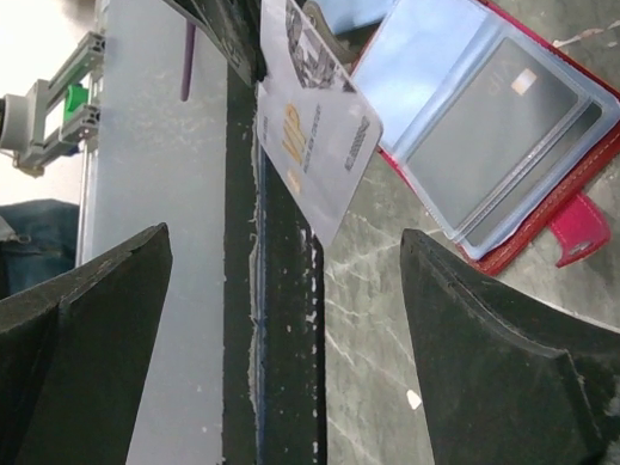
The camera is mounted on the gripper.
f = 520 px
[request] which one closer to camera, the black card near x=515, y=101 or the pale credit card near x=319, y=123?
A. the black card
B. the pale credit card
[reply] B
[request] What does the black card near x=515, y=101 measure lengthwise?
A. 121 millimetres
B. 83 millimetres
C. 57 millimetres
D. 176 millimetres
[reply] B
